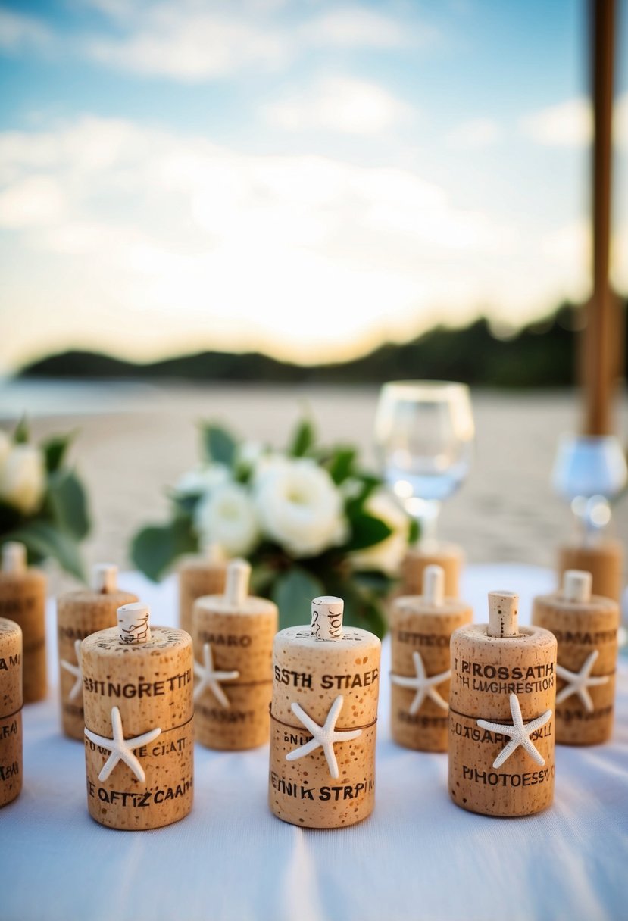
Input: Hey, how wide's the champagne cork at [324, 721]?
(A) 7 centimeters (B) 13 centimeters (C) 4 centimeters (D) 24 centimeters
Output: (C) 4 centimeters
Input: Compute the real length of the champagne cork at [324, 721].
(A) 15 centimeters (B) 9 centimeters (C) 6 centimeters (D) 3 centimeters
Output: (B) 9 centimeters
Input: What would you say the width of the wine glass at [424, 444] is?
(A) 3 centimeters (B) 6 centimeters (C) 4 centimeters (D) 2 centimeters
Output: (B) 6 centimeters
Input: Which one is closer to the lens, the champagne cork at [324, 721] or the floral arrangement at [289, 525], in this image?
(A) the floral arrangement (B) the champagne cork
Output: (B) the champagne cork
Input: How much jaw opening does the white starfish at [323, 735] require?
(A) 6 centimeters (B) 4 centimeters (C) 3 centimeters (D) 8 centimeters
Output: (C) 3 centimeters
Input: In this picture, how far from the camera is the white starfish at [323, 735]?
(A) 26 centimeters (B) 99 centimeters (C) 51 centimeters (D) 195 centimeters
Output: (C) 51 centimeters
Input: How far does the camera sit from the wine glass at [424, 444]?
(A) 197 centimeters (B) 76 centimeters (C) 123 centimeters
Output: (B) 76 centimeters
